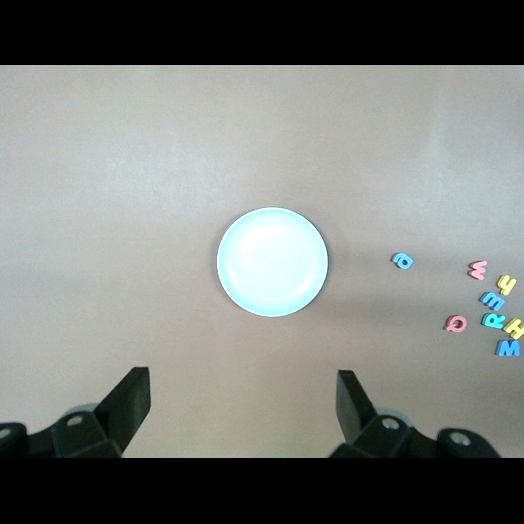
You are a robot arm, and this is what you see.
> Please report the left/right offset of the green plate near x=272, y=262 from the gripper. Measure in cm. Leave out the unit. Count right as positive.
+2.4
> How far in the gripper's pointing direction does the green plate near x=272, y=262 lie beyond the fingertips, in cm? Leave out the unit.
43.8
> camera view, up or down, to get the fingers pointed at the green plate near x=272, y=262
up
